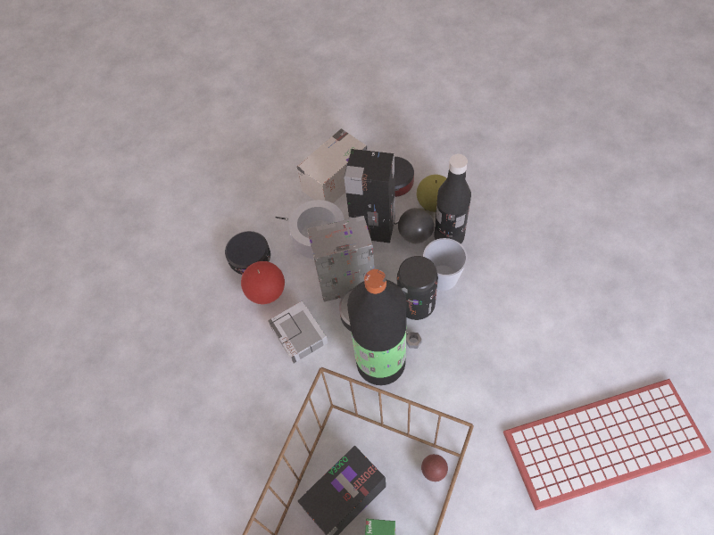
Hey, which is nearer the camera, the can @ <246, 251> or the bottle @ <378, 328>?
the bottle

I need the actual distance from the box @ <371, 191> to the bottle @ <378, 328>, not the on-screen one. Report lengths in inches.
12.0in

Which is at a greater distance from the camera, the spot at <410, 233> or the keyboard @ <604, 443>?
the spot at <410, 233>

In this picture, how far from the camera is the box @ <371, 191>? Report lengths in inches.
44.9in

How distant is the can @ <246, 251> from the keyboard @ <604, 443>? Report lengths in inches.
28.4in

From the camera, how far is the spot at <464, 479>? Report lengths in inches.
41.3in

Looking at this photo, what's the depth of the spot at <517, 449>? Report lengths in inches.
41.5in

